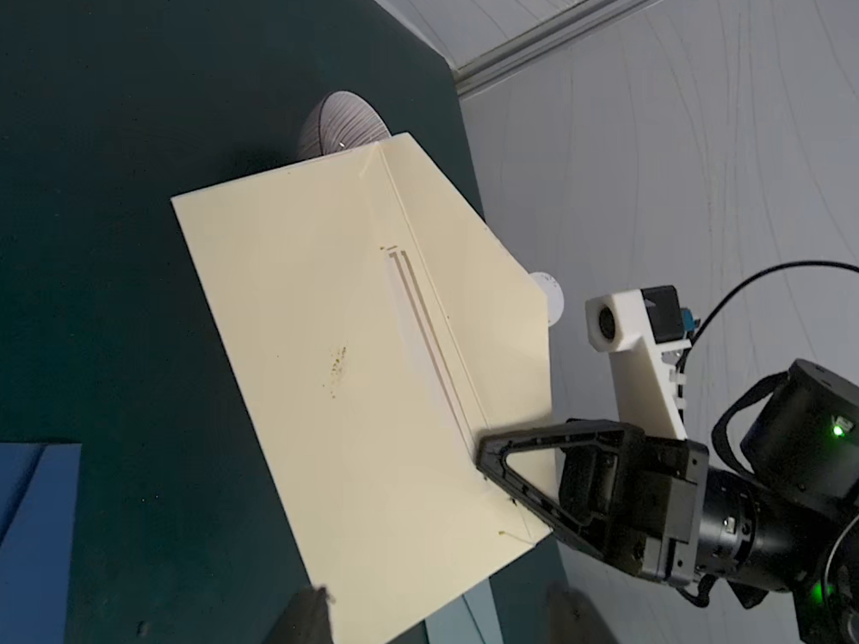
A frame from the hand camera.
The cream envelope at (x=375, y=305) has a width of 15.1 cm.
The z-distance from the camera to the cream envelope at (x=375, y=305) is 28.8 cm.
